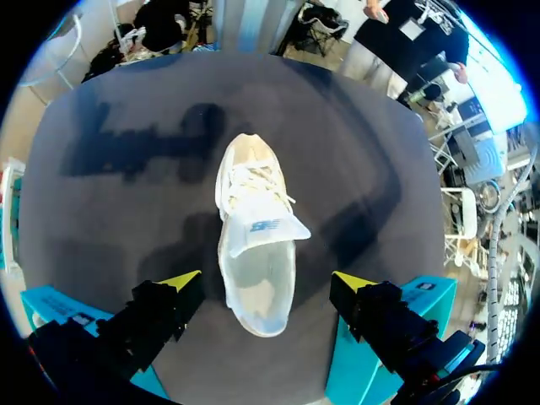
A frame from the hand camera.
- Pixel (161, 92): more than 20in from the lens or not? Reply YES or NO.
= NO
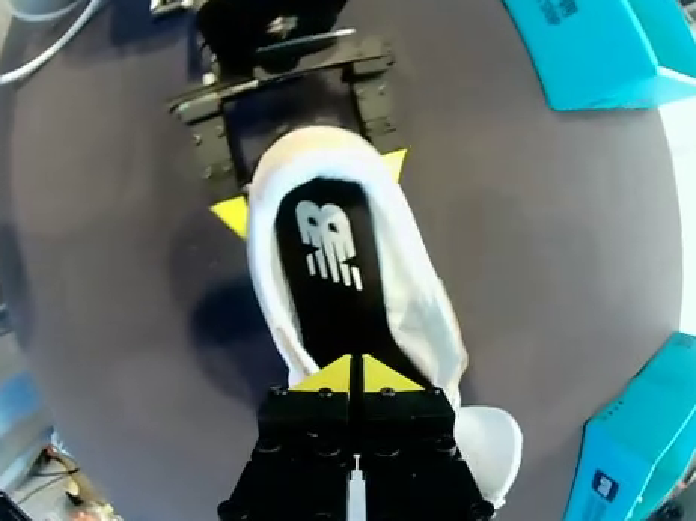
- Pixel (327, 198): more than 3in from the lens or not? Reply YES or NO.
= YES
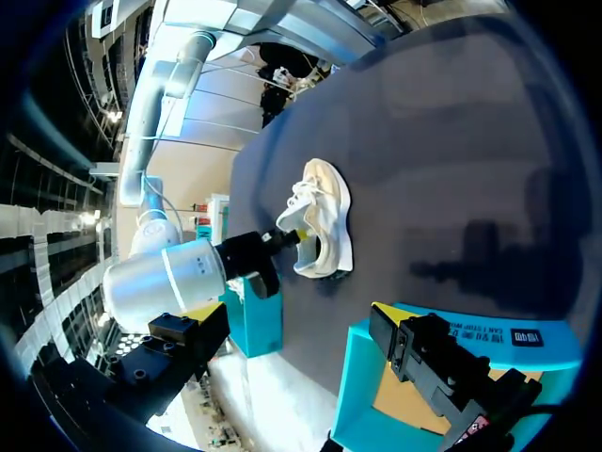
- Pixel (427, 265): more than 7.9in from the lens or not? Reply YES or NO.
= YES
